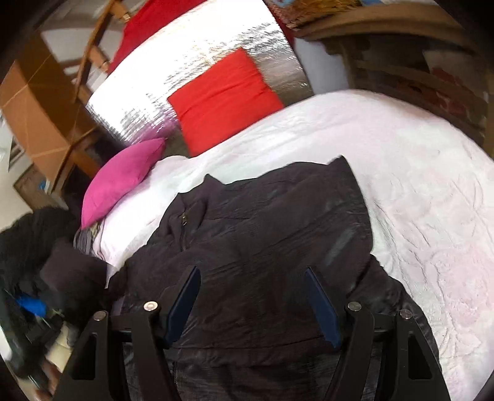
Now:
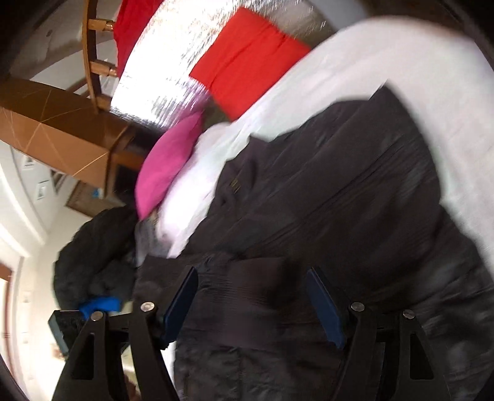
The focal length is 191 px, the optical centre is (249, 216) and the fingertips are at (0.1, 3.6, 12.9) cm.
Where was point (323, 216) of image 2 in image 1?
[266, 258]
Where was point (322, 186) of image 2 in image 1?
[270, 232]
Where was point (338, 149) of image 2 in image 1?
[288, 204]
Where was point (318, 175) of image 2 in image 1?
[268, 222]
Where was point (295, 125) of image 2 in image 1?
[253, 174]
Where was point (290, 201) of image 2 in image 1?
[237, 242]
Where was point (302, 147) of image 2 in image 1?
[256, 196]
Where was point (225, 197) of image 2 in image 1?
[172, 227]
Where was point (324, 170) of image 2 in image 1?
[274, 219]
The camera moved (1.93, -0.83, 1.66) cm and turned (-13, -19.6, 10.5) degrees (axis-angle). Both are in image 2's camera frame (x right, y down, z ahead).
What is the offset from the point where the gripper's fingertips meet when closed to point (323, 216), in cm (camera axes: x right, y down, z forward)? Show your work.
In image 1: (266, 258)
Lens distortion: too large to triangulate
Estimated depth ≈ 15.4 cm
Right of the camera ≈ 6.3 cm
Down from the camera ≈ 0.0 cm
Offset = (right, down, depth) − fingertips = (6.3, 0.0, 15.4) − (0.1, 3.6, 12.9) = (6.2, -3.6, 2.5) cm
Between the fingers? no
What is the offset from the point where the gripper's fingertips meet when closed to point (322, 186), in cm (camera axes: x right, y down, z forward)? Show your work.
In image 1: (270, 232)
Lens distortion: too large to triangulate
Estimated depth ≈ 15.7 cm
Right of the camera ≈ 6.4 cm
Down from the camera ≈ -2.6 cm
Offset = (right, down, depth) − fingertips = (6.4, -2.6, 15.7) − (0.1, 3.6, 12.9) = (6.3, -6.2, 2.8) cm
Between the fingers? no
